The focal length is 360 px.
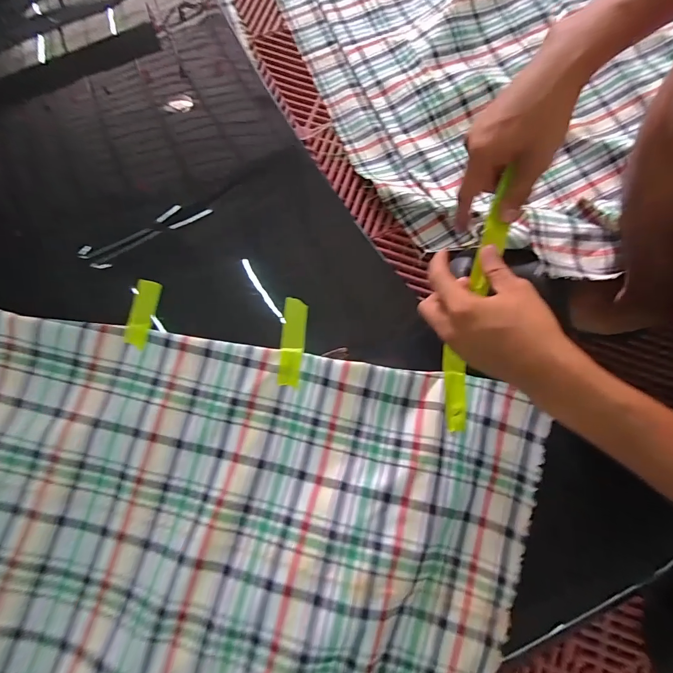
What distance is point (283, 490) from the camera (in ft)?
1.201

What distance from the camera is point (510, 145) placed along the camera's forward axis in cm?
29.8

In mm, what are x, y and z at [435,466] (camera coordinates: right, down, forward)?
(98, 129, 360)

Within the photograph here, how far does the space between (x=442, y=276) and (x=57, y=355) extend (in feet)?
1.338

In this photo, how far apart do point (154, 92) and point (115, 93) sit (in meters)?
0.137

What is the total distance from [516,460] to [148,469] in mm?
381

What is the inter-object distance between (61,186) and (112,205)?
0.182 meters

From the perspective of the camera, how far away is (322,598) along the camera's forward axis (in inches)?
12.70

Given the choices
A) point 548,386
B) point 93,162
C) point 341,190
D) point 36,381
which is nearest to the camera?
point 548,386

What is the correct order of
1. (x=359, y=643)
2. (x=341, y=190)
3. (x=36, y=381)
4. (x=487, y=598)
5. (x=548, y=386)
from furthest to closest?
(x=341, y=190), (x=36, y=381), (x=487, y=598), (x=359, y=643), (x=548, y=386)

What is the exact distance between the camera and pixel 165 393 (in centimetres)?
38.7

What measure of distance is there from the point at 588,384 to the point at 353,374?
206mm

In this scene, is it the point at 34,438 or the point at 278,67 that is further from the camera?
the point at 278,67

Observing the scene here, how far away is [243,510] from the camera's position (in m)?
0.359

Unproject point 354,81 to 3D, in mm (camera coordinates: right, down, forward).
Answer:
(29, -402, 569)

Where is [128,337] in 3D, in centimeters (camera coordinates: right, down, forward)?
(-22.9, 0.1, 39.8)

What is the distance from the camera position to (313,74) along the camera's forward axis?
0.578 metres

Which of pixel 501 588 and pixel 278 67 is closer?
pixel 501 588

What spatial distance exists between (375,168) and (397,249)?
13.2 centimetres

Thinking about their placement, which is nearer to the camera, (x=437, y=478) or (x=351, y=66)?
(x=437, y=478)

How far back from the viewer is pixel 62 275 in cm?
151.1

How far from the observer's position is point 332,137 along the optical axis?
55.2 cm

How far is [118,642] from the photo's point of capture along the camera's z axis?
32.6 centimetres
